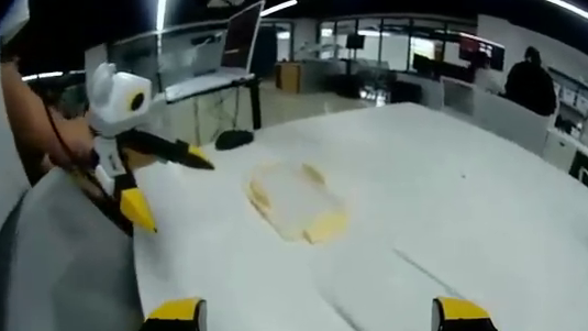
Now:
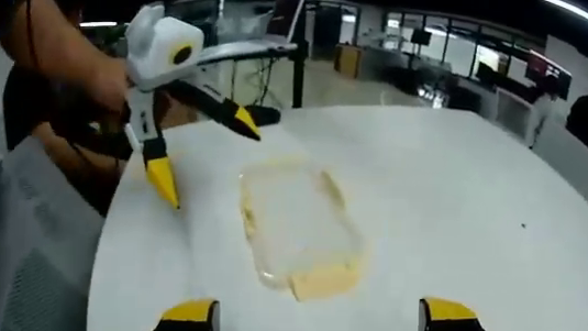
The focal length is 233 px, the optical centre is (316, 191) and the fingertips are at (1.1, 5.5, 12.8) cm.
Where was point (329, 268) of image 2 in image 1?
[325, 220]
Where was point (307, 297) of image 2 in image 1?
[316, 239]
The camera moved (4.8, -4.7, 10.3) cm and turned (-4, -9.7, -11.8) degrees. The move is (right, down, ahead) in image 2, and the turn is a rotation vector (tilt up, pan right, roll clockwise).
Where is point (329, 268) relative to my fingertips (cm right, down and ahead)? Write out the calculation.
Same point in image 1: (325, 220)
Lens distortion: small
Without the rotation = (325, 220) rotated by (4, 9.7, 11.8) degrees = (360, 209)
Shift in y = 209 - 268 = -59 px
Pixels from centre = 209 - 191 = 18 px
Depth = (focal length * move down - pixels from centre * move ahead) / shift = (233 * (-4.7) - 18 * 10.3) / (-59) = (-1095.1 - 185.4) / (-59) = -1280.5 / (-59) = 21.7 cm
Right of the camera: about 1.3 cm
Down from the camera: about 7.4 cm
Offset = (right, down, depth) - fingertips = (1.3, 7.4, 21.7) - (1.1, 5.5, 12.8) = (0.2, 1.9, 8.9) cm
Between the fingers? no
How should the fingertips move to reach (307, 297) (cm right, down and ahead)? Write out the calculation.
Same point in image 1: (316, 239)
Lens distortion: too large to triangulate
Estimated depth: about 18.7 cm
Right of the camera: about -0.8 cm
Down from the camera: about 9.1 cm
Offset = (right, down, depth) - fingertips = (-0.8, 9.1, 18.7) - (1.1, 5.5, 12.8) = (-1.9, 3.6, 5.9) cm
Between the fingers? no
